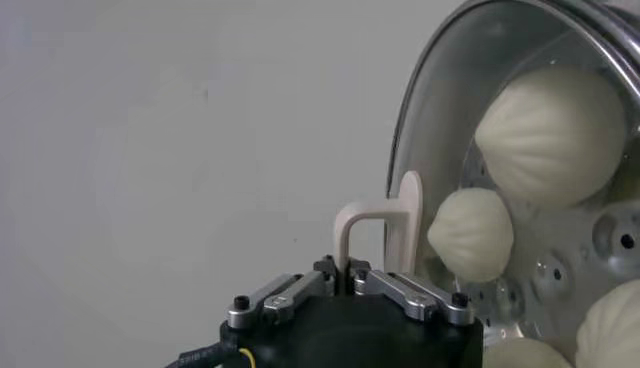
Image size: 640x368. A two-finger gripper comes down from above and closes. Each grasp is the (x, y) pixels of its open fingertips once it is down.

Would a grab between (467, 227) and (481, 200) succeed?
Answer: No

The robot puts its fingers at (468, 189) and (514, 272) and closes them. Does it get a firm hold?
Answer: Yes

